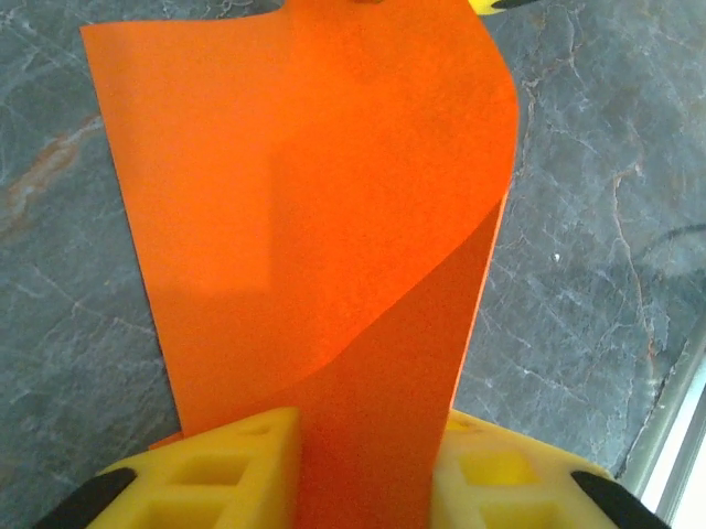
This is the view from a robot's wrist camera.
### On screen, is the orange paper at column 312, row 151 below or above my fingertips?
above

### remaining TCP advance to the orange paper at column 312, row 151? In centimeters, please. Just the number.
5.1

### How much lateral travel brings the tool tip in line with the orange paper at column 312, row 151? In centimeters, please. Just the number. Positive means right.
-1.2

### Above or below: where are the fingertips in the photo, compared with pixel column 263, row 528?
above

